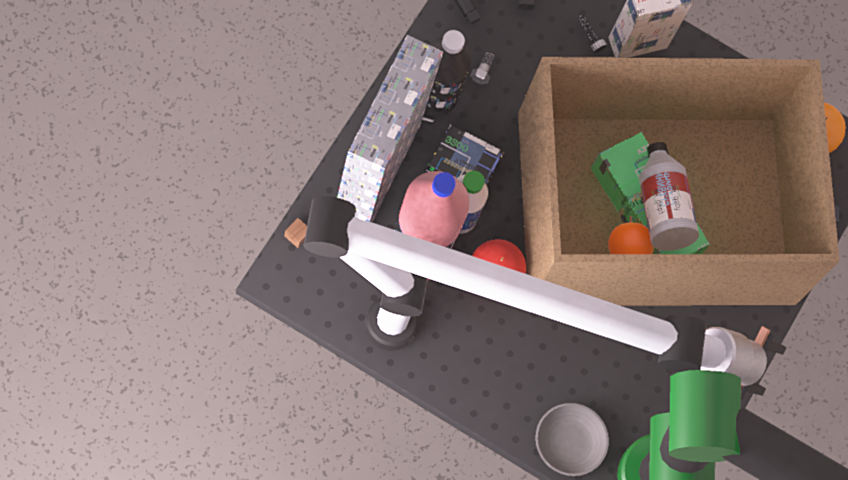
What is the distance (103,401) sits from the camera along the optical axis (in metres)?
3.776

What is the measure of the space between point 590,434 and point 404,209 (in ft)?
1.452

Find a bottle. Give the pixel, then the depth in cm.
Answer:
(434, 209), 290.7 cm

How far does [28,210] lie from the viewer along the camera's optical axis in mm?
3864

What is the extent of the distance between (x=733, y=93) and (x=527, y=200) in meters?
0.340

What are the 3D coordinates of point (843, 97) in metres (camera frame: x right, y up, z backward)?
(0.794, 0.270, -4.113)

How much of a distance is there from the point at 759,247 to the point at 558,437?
427 millimetres

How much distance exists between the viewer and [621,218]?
3.215m

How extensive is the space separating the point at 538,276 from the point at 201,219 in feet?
3.264

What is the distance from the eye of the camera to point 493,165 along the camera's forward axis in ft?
10.478

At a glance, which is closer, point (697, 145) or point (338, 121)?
point (697, 145)

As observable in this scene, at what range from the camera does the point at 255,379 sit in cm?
381.8

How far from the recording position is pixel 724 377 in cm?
271.6

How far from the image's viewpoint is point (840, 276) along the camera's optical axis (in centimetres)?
400.2

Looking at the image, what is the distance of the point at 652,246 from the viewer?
122.66 inches

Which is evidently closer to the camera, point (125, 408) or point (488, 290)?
point (488, 290)

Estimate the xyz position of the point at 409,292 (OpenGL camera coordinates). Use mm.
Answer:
(-19, -70, -2916)
